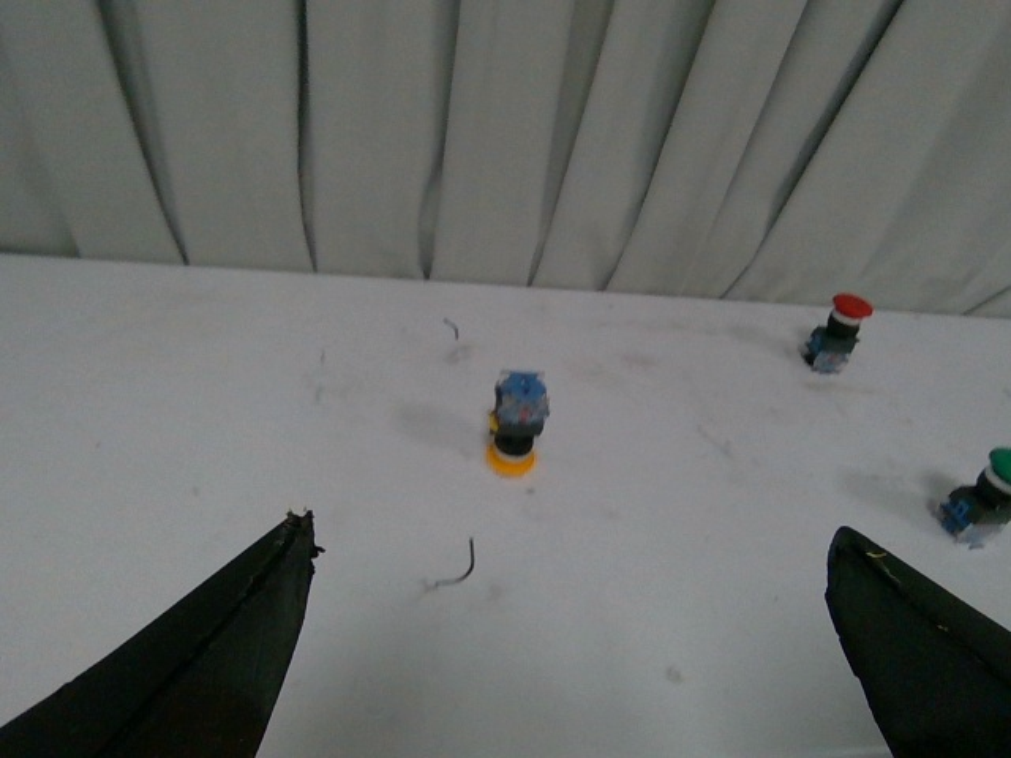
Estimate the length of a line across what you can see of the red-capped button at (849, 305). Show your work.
Actual span: about 3.7 cm
Endpoints: (832, 300), (871, 313)
Span in pixels = sqrt((871 - 832)^2 + (313 - 300)^2) = 41 px
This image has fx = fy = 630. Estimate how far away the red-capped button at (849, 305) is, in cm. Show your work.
Depth = focal length * actual span / span in pixels = 630 * 3.7 / 41 = 56.9 cm
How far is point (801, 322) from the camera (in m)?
0.716
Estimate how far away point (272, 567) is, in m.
0.084
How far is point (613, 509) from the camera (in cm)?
46.4
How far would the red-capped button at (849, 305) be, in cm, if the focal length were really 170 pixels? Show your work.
Depth = focal length * actual span / span in pixels = 170 * 3.7 / 41 = 15.3 cm
